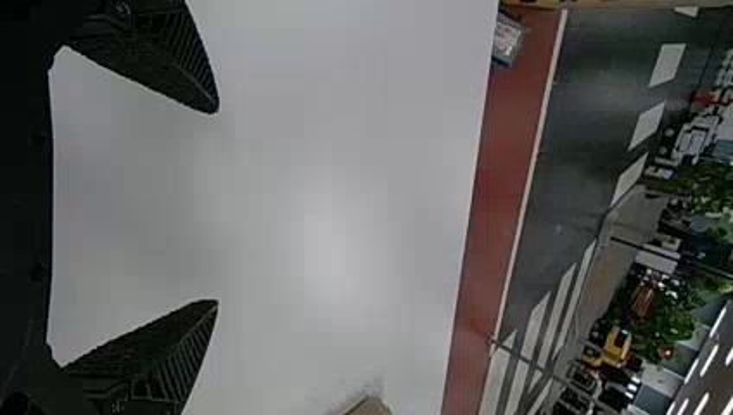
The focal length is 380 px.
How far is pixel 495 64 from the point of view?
1961 mm

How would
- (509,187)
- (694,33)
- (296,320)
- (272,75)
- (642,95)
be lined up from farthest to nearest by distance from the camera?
(694,33)
(642,95)
(509,187)
(296,320)
(272,75)

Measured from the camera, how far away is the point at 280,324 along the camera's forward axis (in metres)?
0.35

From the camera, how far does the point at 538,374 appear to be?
5.75 m

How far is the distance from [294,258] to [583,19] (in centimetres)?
327.5

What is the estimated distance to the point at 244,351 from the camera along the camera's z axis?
0.33 meters

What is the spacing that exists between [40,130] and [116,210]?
6.07 inches

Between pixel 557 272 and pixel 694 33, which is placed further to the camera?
pixel 694 33

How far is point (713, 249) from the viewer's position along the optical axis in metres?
8.11

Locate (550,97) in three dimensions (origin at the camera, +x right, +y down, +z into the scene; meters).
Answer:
(1.346, -0.794, 2.725)

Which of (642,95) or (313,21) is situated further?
(642,95)

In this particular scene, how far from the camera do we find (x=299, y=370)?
397 mm

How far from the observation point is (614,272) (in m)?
7.80

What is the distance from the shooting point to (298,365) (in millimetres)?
392

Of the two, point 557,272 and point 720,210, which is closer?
point 557,272

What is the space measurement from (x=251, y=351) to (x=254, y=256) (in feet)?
0.32

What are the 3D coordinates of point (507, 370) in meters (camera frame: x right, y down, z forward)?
(1.626, 1.908, 4.303)

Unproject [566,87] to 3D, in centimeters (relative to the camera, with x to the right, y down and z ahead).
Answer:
(154.9, -92.3, 288.9)

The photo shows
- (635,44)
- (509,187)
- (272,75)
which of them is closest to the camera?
(272,75)

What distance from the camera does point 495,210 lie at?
264.6 centimetres

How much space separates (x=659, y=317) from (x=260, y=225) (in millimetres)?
11760

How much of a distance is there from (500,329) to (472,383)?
22.47 inches

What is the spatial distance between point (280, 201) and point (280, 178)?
19mm
